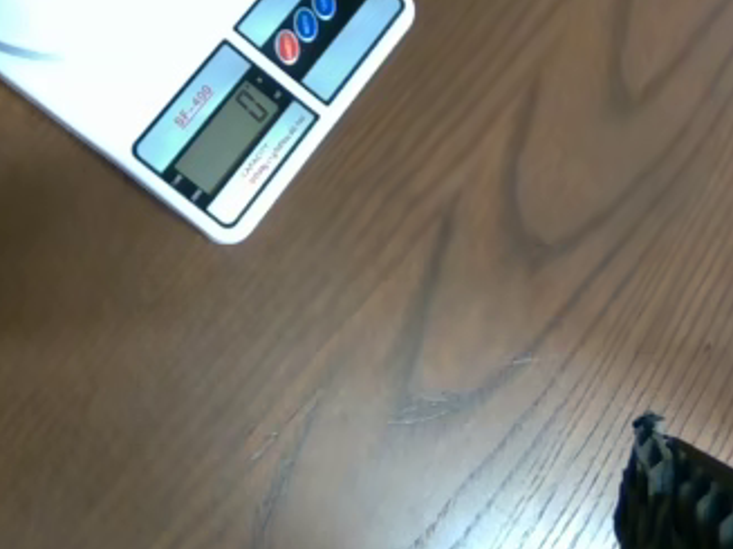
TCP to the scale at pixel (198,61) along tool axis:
25.0 cm
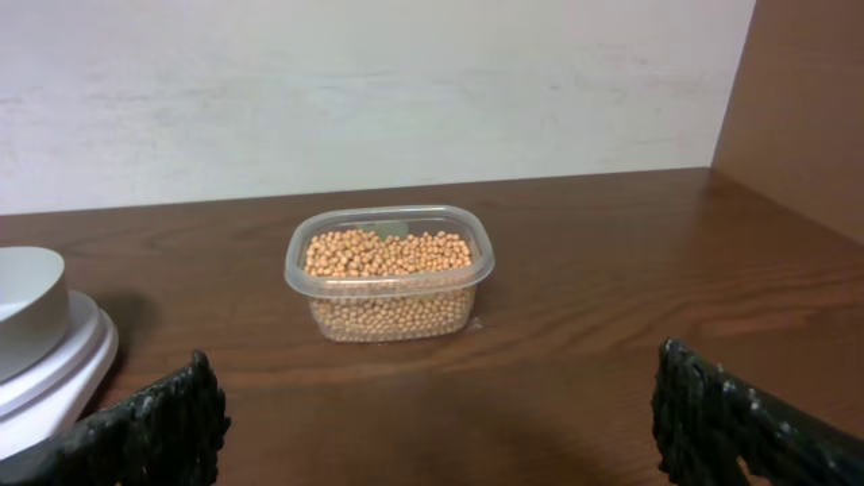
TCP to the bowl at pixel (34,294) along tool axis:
16.0 cm
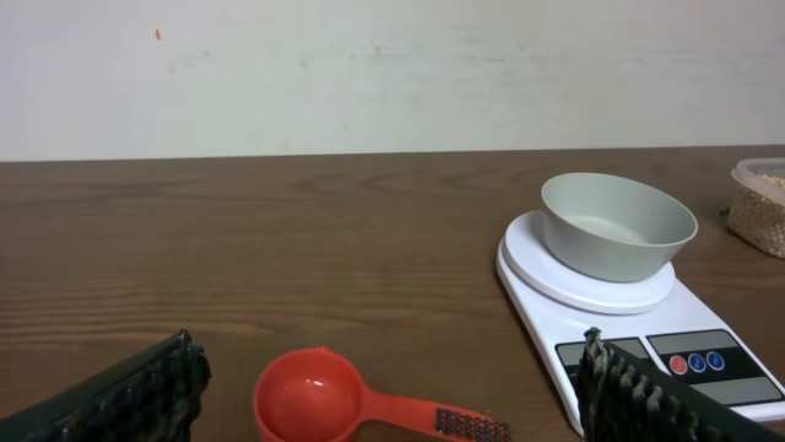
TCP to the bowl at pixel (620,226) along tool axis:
26.8 cm
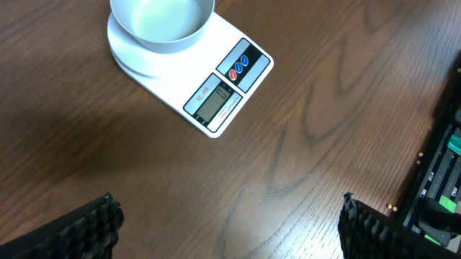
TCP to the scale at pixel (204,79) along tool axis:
24.8 cm
